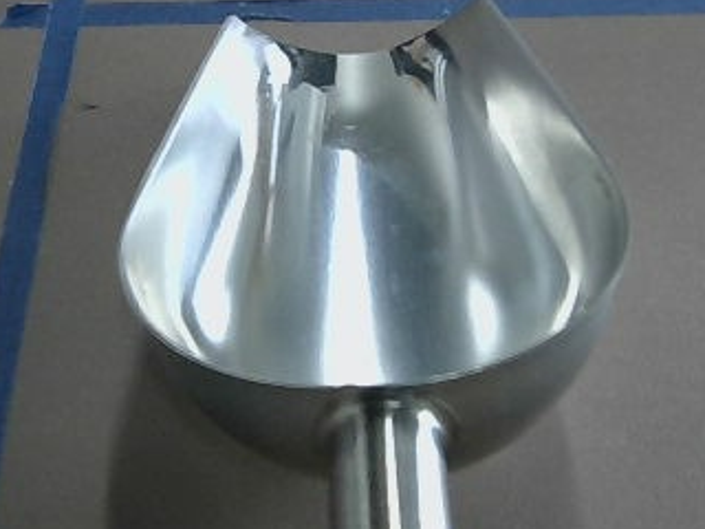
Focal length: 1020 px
* **point (x=223, y=483) z-depth (mm):** 217
* **farthest of point (x=569, y=27) and point (x=505, y=347):** point (x=569, y=27)
* **point (x=208, y=351) depth (from camera) (mm):** 203
* **camera range to point (x=655, y=298) (mm):** 247
* **point (x=62, y=448) depth from viewpoint (mm):** 221
